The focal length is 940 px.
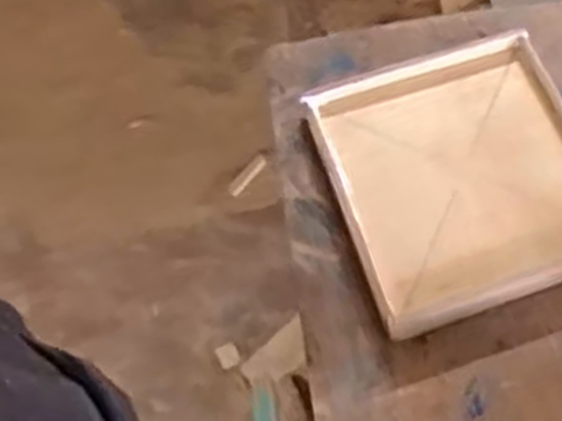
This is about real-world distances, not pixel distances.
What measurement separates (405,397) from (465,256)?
0.093 metres

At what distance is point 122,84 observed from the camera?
70.23 inches

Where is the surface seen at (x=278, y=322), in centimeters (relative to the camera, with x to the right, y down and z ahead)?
(0.1, 16.9, 145.4)

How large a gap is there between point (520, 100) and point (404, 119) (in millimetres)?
80

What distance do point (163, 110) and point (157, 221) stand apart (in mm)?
231

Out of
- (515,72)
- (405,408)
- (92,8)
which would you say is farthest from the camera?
(92,8)

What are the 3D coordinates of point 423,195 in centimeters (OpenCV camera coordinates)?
(9.0, -0.9, 59.0)

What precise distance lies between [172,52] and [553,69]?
121.5 cm

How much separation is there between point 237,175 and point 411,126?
0.989m

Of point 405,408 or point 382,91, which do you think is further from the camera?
point 382,91

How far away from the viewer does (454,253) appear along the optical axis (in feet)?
1.868

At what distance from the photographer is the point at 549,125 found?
1.953ft

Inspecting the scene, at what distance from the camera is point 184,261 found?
154.9cm

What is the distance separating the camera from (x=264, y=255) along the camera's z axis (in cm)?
150.3

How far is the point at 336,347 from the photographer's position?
0.573 meters

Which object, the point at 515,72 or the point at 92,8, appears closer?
the point at 515,72

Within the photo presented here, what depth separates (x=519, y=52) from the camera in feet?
2.072

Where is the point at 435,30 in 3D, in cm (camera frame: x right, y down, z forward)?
(11.4, -13.4, 68.6)

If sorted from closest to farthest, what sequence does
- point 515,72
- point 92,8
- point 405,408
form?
point 405,408 → point 515,72 → point 92,8

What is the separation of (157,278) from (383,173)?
99.0 cm

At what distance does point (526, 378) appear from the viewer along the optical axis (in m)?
0.537

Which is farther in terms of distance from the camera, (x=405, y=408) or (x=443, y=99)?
(x=443, y=99)

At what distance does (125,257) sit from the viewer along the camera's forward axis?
1588 millimetres
